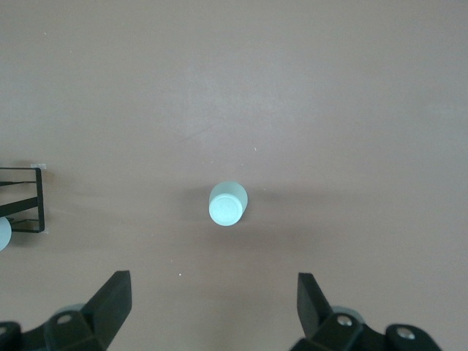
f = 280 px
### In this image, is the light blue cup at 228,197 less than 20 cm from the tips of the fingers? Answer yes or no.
no

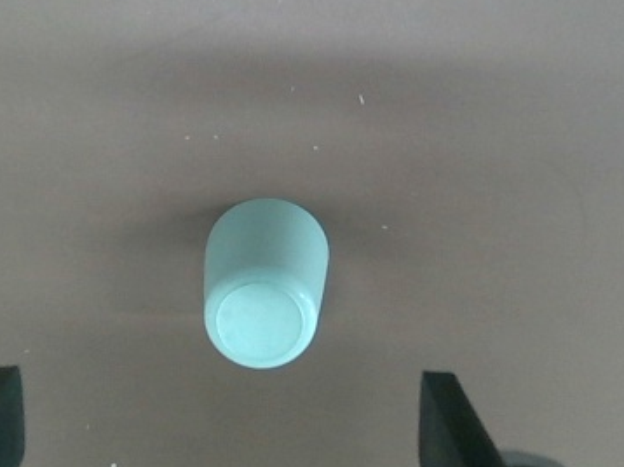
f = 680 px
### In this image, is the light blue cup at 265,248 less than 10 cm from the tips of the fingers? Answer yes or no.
no

